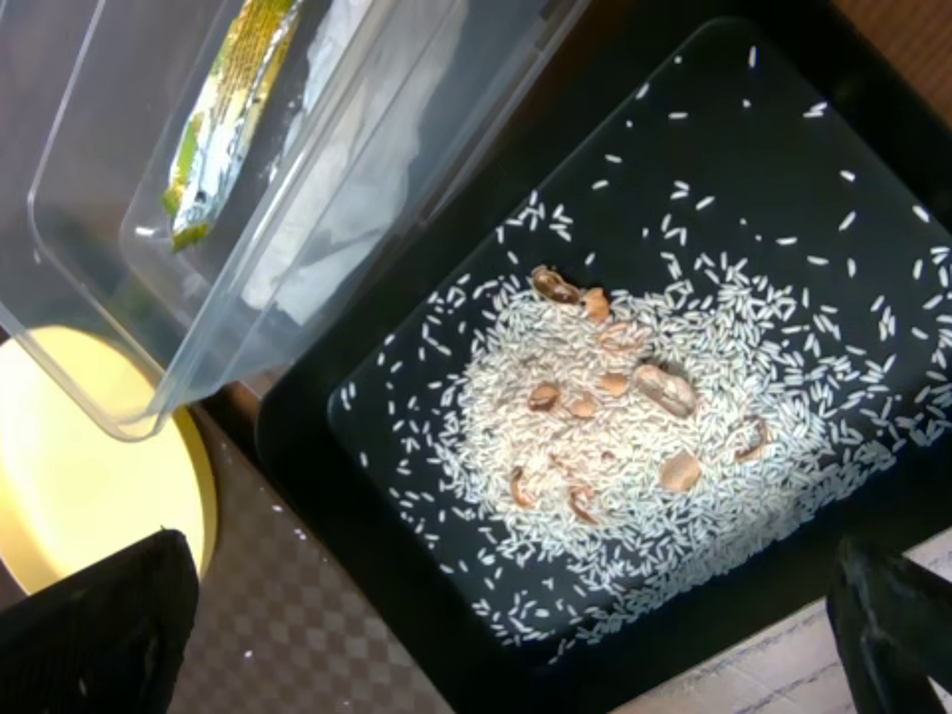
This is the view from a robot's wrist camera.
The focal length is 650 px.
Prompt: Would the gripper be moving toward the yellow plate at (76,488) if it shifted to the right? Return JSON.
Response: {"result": false}

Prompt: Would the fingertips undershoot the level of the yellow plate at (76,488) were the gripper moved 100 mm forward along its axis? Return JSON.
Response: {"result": true}

